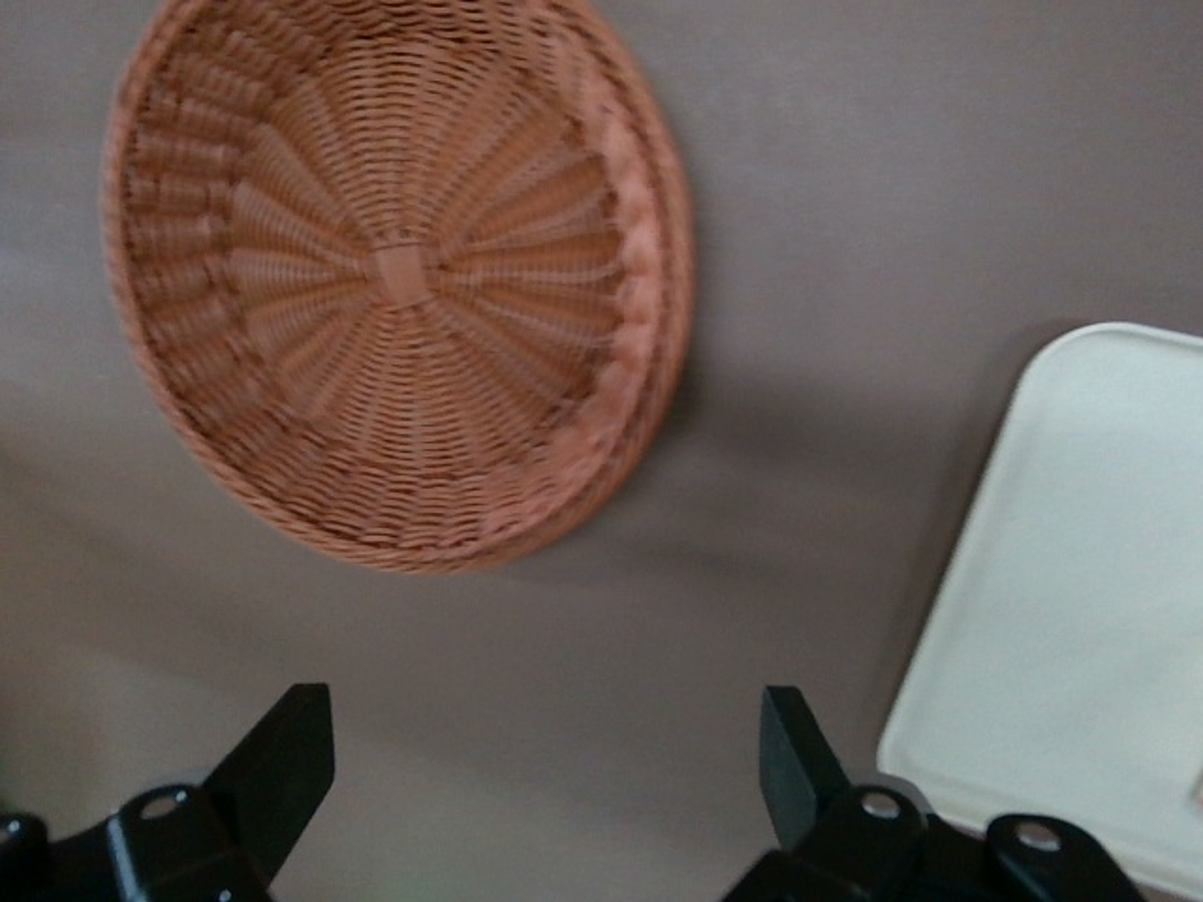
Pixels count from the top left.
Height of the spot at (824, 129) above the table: 0 cm
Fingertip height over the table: 23 cm
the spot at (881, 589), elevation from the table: 0 cm
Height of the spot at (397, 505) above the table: 3 cm
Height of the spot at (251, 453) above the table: 4 cm
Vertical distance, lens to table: 36 cm
